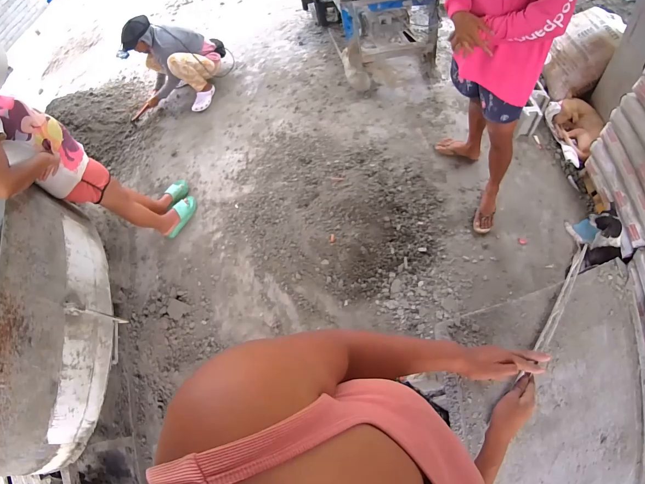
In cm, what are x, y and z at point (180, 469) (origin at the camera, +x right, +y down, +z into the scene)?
(-7.5, 12.5, 14.1)

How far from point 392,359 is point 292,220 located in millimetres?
1150

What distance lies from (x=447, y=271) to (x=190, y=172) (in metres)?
1.469

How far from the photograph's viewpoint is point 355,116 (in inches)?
68.96

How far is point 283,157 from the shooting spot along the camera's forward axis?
68.34 inches

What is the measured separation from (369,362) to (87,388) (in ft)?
3.070

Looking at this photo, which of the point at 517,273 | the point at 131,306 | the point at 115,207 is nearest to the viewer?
the point at 115,207

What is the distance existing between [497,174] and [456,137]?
42.8 cm

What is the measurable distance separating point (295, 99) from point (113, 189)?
118.2 centimetres

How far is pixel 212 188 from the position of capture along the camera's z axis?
172.8cm

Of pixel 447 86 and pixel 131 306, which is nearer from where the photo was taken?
pixel 131 306

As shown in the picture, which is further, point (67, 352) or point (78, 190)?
point (78, 190)

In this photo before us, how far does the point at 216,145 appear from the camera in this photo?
5.971 feet

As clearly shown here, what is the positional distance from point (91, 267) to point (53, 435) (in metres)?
0.603

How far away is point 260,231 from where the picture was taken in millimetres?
1565

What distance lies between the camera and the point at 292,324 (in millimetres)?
1421

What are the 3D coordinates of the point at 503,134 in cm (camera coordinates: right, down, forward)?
(66.1, -38.1, 104.9)

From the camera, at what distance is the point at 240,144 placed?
1825 mm

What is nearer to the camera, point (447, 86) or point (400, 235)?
point (400, 235)

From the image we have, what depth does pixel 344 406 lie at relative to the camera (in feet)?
0.821

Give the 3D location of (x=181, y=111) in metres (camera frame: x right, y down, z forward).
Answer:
(-0.949, -0.895, 2.033)

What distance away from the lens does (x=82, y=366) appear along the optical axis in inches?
31.31

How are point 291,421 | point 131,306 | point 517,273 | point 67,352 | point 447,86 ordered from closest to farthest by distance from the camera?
point 291,421 < point 67,352 < point 517,273 < point 131,306 < point 447,86
